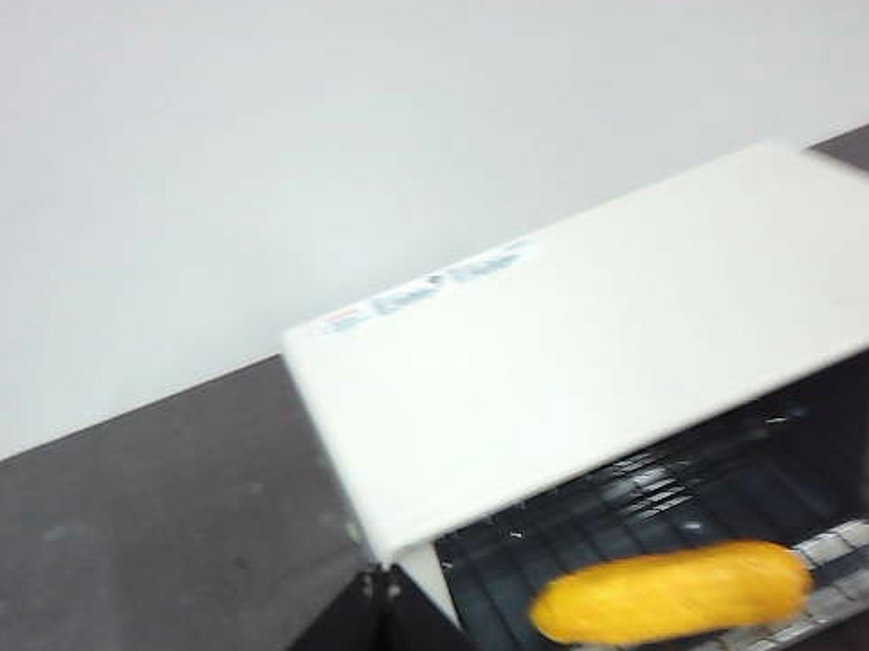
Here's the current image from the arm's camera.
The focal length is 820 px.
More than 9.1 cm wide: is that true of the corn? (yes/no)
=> No.
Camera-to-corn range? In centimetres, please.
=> ~40.6 cm.
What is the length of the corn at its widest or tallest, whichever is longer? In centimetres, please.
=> ~13.8 cm.
